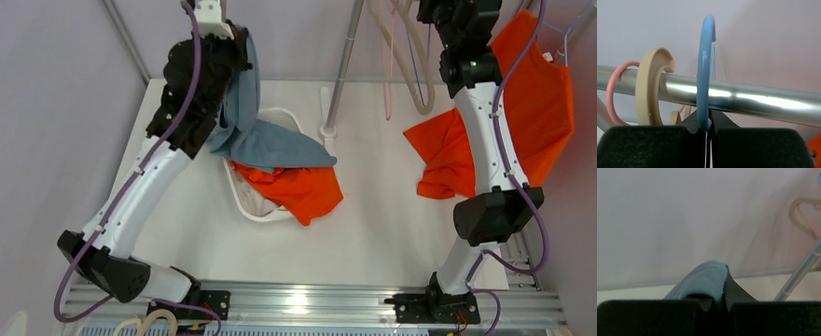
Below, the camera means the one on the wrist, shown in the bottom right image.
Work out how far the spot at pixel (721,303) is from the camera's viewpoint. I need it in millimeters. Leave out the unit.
78
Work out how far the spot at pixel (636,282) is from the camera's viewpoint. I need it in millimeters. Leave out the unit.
669
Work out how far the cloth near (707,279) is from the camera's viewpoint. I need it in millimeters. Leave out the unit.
106
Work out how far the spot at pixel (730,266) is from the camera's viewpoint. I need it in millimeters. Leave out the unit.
698
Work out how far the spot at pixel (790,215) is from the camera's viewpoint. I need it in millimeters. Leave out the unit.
570
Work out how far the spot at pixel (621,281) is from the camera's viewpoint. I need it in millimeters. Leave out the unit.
652
